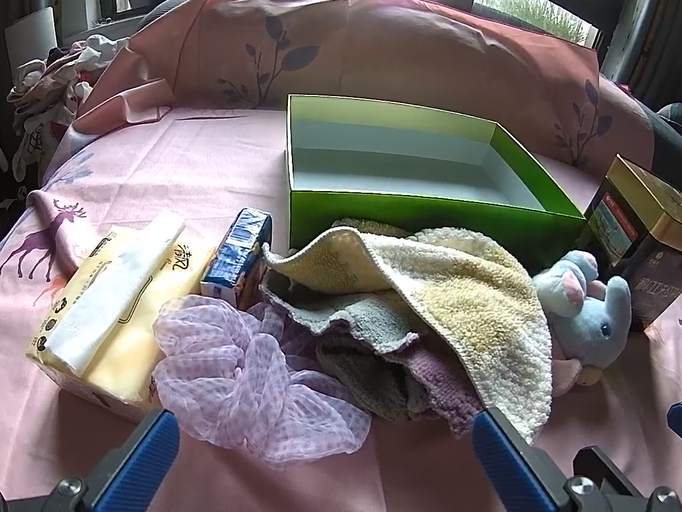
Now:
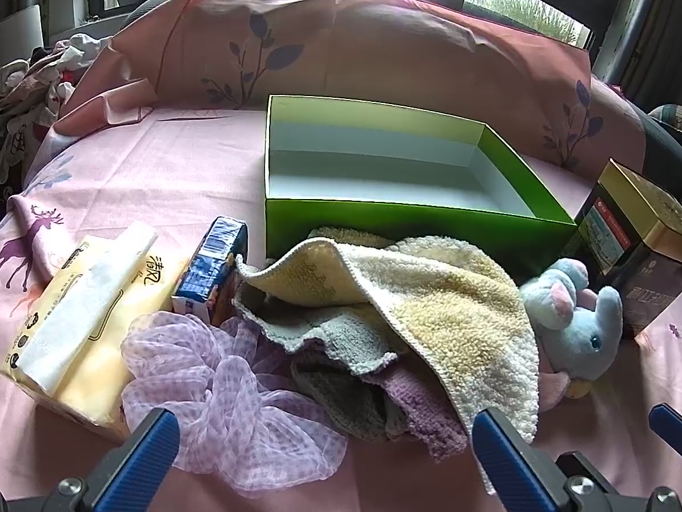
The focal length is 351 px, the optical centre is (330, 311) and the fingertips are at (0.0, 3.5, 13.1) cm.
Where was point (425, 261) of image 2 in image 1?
[443, 249]
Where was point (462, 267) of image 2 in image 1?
[478, 256]
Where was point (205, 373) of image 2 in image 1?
[235, 352]
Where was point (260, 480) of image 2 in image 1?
[290, 451]
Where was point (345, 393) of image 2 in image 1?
[368, 374]
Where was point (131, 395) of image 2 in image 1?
[163, 372]
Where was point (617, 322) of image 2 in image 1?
[626, 310]
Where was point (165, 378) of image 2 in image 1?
[197, 356]
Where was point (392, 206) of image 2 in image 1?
[411, 199]
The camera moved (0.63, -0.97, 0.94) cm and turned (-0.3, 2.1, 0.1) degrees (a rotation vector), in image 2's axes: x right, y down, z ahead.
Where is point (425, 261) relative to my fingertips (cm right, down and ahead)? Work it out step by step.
In image 1: (443, 249)
Lens distortion: too large to triangulate
Estimated depth ≈ 19.4 cm
Right of the camera ≈ 5.5 cm
Down from the camera ≈ -2.9 cm
From the fingertips = (right, down, depth) - fingertips = (5.5, -2.9, 19.4) - (0.0, 3.5, 13.1) = (5.5, -6.4, 6.3) cm
Between the fingers? no
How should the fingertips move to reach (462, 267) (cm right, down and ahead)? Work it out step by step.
In image 1: (478, 256)
Lens distortion: too large to triangulate
Estimated depth ≈ 22.3 cm
Right of the camera ≈ 8.9 cm
Down from the camera ≈ -3.0 cm
From the fingertips = (right, down, depth) - fingertips = (8.9, -3.0, 22.3) - (0.0, 3.5, 13.1) = (8.9, -6.5, 9.2) cm
Between the fingers? no
